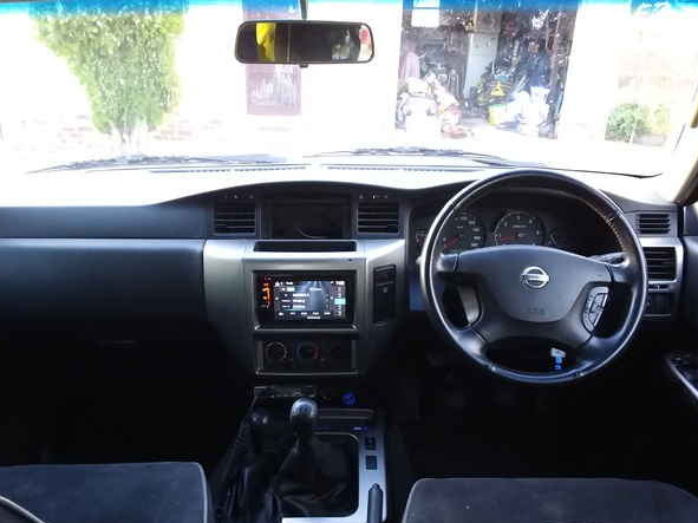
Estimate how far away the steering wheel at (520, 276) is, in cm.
112.5
